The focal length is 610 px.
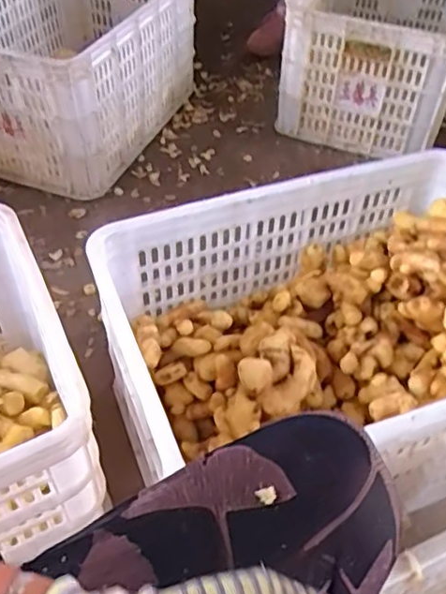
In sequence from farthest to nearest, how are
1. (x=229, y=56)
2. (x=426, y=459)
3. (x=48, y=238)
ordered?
(x=229, y=56)
(x=48, y=238)
(x=426, y=459)

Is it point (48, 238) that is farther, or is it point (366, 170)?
point (48, 238)

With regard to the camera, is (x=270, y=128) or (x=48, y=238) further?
(x=270, y=128)

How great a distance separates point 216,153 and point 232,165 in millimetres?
46

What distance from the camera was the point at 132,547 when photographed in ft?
1.145

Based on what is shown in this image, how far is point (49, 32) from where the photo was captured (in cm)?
139.6

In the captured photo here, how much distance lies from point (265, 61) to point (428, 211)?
0.952 metres

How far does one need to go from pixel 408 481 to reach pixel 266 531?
16.57 inches

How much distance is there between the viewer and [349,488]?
0.357m

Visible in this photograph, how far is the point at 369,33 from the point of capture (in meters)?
1.129

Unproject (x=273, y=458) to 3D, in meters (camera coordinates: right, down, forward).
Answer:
(0.030, 0.096, 0.368)

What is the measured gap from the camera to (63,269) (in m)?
1.051

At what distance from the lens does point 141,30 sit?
44.27 inches

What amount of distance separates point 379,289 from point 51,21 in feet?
3.393

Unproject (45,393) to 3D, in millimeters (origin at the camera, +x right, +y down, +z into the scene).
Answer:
(-234, 127, 809)

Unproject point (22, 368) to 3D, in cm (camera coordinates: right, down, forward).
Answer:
(-27.8, 9.9, 85.0)

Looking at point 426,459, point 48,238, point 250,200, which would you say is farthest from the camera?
point 48,238

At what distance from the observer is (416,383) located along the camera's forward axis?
752mm

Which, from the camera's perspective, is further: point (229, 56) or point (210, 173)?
point (229, 56)

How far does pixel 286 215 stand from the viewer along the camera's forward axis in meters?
0.812

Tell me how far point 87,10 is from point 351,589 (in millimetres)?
1423

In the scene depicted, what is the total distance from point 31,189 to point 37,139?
0.382 ft

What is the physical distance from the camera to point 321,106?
1275 mm
